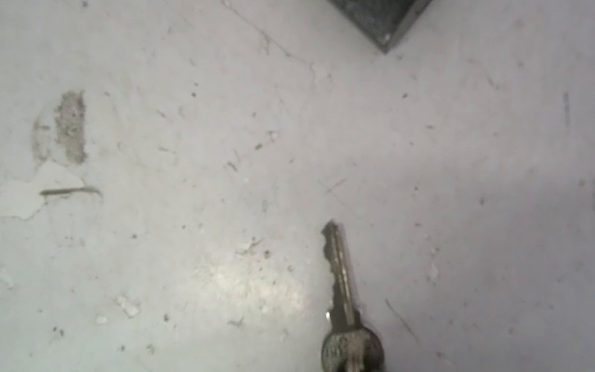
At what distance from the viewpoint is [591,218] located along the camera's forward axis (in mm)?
76

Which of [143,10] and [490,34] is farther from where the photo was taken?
[143,10]

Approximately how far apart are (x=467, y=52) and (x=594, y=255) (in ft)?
0.173

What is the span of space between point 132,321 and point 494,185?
0.339ft

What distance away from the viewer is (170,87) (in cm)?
10.3

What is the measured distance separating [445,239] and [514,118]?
1.21 inches

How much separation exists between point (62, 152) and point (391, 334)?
9.9cm

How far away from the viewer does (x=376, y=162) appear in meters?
0.089

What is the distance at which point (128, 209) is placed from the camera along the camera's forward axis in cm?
11.1

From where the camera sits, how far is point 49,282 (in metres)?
0.122

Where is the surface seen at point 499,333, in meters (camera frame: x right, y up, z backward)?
(0.049, -0.034, -0.086)

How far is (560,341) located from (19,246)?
0.148 meters

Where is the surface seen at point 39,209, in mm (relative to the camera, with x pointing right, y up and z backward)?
(-71, -6, -120)

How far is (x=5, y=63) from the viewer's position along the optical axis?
4.57 inches

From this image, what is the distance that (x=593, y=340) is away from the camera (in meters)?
0.080

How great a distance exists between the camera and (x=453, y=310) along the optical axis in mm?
89

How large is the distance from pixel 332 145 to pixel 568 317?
2.68 inches

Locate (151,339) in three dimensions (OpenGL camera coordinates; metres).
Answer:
(-0.039, -0.040, -0.115)

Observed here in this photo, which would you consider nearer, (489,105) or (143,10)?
(489,105)

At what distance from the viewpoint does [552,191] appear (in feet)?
0.257

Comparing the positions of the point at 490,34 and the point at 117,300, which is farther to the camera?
the point at 117,300
